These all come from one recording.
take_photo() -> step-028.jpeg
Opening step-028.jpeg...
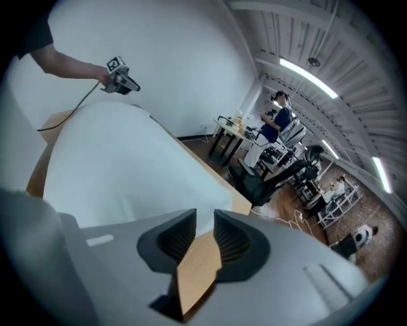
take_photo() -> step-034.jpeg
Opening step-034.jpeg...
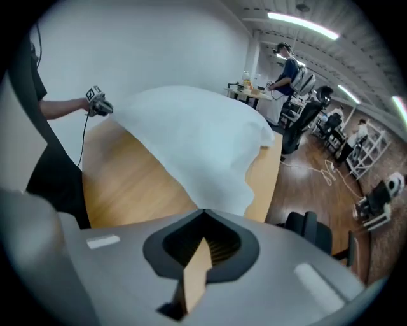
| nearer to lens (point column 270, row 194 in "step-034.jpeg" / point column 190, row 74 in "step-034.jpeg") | point column 270, row 194 in "step-034.jpeg" |
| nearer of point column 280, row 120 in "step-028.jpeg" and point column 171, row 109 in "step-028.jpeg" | point column 280, row 120 in "step-028.jpeg" |
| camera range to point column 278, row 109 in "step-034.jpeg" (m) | 1.27 |
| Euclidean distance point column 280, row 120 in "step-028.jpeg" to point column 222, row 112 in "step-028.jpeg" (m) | 1.92 |
